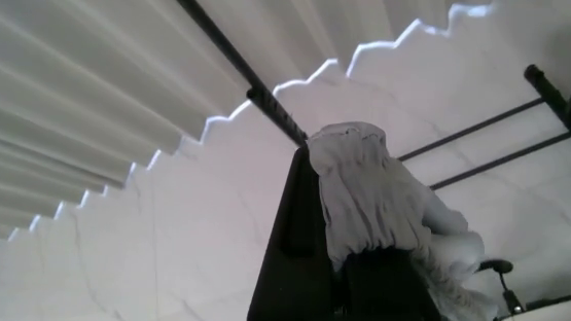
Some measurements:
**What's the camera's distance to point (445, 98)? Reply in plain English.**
Seen from the camera, point (445, 98) lies at a depth of 4.1 ft.

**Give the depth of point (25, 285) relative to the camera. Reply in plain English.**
The distance from the camera to point (25, 285) is 6.1 ft.

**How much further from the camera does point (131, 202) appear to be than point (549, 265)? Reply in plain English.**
From the viewpoint, point (131, 202) is farther than point (549, 265) by approximately 2.7 ft.

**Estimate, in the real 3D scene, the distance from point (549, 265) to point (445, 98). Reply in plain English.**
The distance of point (549, 265) from point (445, 98) is about 2.1 ft.

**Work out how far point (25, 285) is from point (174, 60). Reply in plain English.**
The distance from point (25, 285) to point (174, 60) is 5.1 ft.

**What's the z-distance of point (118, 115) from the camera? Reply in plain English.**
The range from the camera to point (118, 115) is 4.7 ft.

